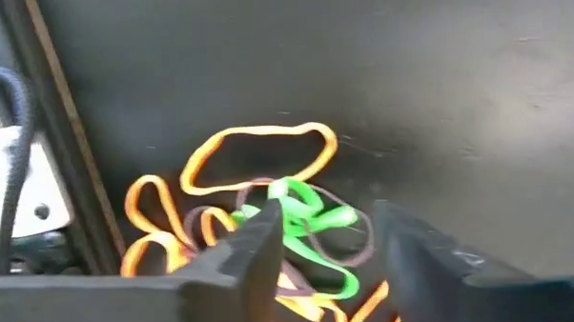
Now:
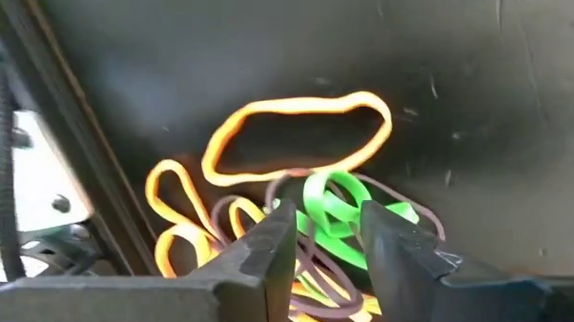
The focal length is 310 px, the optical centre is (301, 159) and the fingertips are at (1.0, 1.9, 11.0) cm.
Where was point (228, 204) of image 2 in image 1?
[200, 212]
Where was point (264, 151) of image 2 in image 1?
[235, 167]
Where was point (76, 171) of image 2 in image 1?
[65, 181]
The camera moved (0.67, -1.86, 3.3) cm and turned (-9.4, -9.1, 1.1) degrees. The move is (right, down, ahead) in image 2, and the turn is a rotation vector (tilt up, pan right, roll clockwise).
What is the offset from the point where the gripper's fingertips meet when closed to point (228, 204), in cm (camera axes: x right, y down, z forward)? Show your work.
Match in image 1: (200, 212)
Lens distortion: small
With the camera's turn undone = (200, 212) rotated by (9.4, 9.1, -1.1) degrees = (254, 161)
Disparity in y = 161 - 204 = -43 px
Pixels from centre = 161 - 159 = 2 px
Depth = (focal length * move down - pixels from centre * move ahead) / disparity = (310 * (-1.86) - 2 * 3.3) / (-43) = (-576.6 - 6.6) / (-43) = -583.2 / (-43) = 13.6 cm
Right of the camera = (x - centre x) * depth / focal length = (228 - 301) * 13.6 / 310 = -3.2 cm
Down from the camera = (y - centre y) * depth / focal length = (204 - 159) * 13.6 / 310 = 2.0 cm
From the fingertips = (right, down, depth) - fingertips = (-3.2, 2.0, 13.6) - (1.0, 1.9, 11.0) = (-4.2, 0.1, 2.6) cm
Would the fingertips close on that exact spot? no
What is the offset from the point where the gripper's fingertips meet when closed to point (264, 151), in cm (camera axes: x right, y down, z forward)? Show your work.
Match in image 1: (235, 167)
Lens distortion: small
With the camera's turn undone = (235, 167) rotated by (9.4, 9.1, -1.1) degrees = (285, 117)
Disparity in y = 117 - 151 = -34 px
Pixels from centre = 117 - 159 = -42 px
Depth = (focal length * move down - pixels from centre * move ahead) / disparity = (310 * (-1.86) - (-42) * 3.3) / (-34) = (-576.6 - (-138.6)) / (-34) = -438 / (-34) = 12.9 cm
Right of the camera = (x - centre x) * depth / focal length = (264 - 301) * 12.9 / 310 = -1.5 cm
Down from the camera = (y - centre y) * depth / focal length = (151 - 159) * 12.9 / 310 = -0.3 cm
From the fingertips = (right, down, depth) - fingertips = (-1.5, -0.3, 12.9) - (1.0, 1.9, 11.0) = (-2.5, -2.2, 1.9) cm
Would the fingertips close on that exact spot? no
